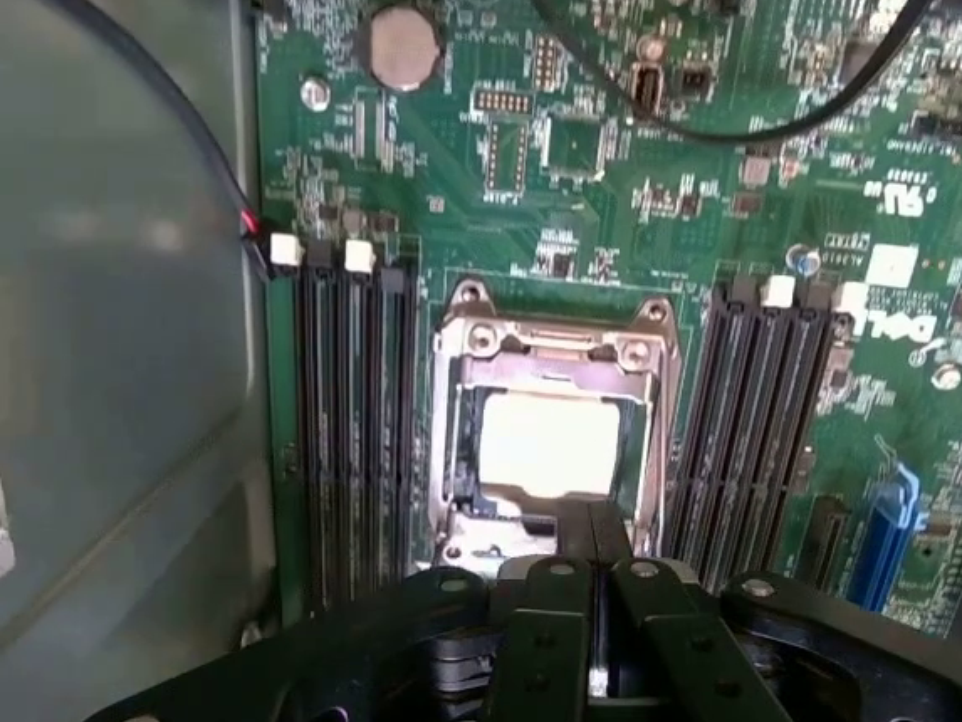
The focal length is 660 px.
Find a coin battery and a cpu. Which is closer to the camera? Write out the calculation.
Coin battery: pixel (405, 49), depth ≈ 17.4 cm
Cpu: pixel (546, 439), depth ≈ 20.8 cm
Compare the depths: 17.4 < 20.8
Closer to the camera: coin battery
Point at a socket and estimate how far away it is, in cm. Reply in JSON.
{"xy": [554, 331], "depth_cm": 19.9}
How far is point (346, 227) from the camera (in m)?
0.19
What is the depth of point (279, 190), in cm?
19.3
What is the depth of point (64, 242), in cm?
11.9
